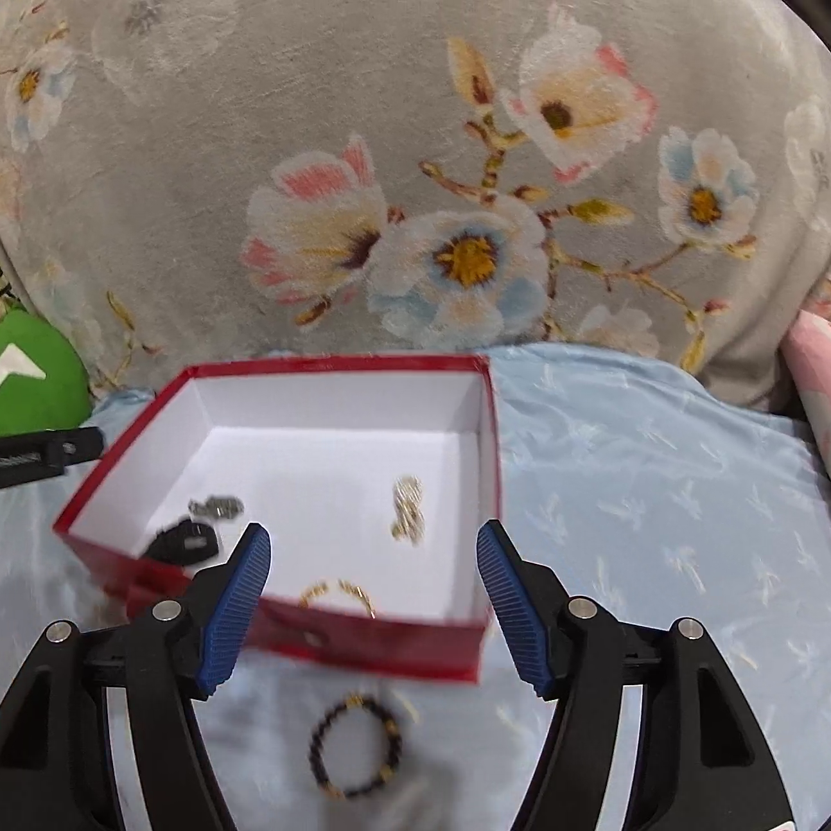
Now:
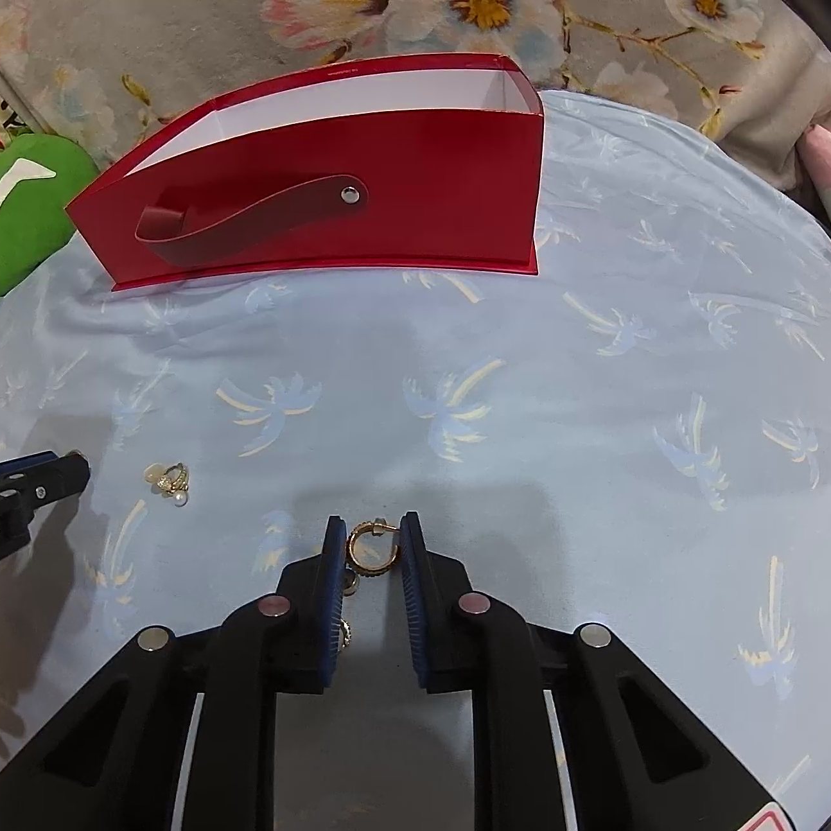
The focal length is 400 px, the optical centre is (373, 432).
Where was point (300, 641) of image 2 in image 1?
on the gripper
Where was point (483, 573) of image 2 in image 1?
out of view
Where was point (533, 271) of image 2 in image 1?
[473, 684]
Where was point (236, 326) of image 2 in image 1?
[225, 713]
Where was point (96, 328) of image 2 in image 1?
hidden
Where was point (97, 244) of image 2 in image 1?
[88, 565]
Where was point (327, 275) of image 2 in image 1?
[298, 675]
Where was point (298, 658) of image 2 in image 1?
on the gripper
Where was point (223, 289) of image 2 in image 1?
hidden
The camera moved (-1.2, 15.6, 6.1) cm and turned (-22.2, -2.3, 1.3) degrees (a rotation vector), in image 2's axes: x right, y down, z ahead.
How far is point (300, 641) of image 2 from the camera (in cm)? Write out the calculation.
Match in image 1: it moves with the camera, so can't triangulate
Depth ≈ 6.8 cm
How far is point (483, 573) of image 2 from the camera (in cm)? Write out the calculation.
Match in image 1: out of view, so can't triangulate
Depth ≈ 11.6 cm
